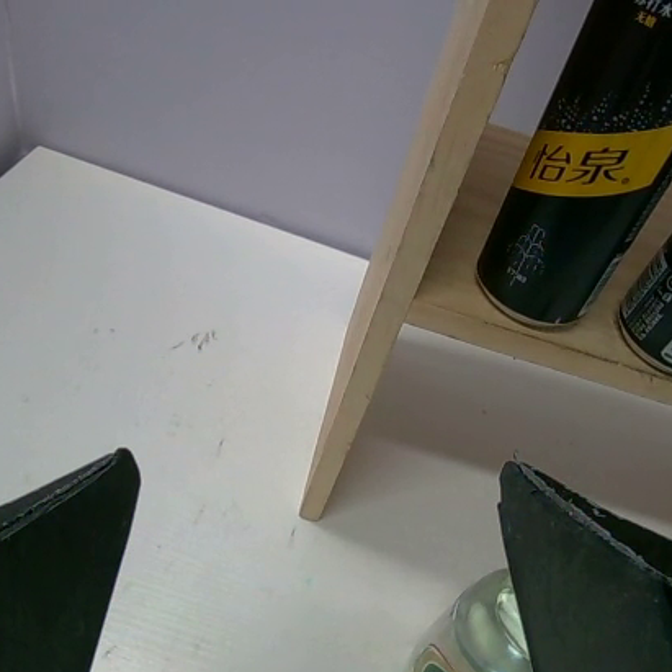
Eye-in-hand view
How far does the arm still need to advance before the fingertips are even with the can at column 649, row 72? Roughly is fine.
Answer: Roughly 13 cm.
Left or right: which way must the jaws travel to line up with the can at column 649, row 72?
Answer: Going by the photo, right.
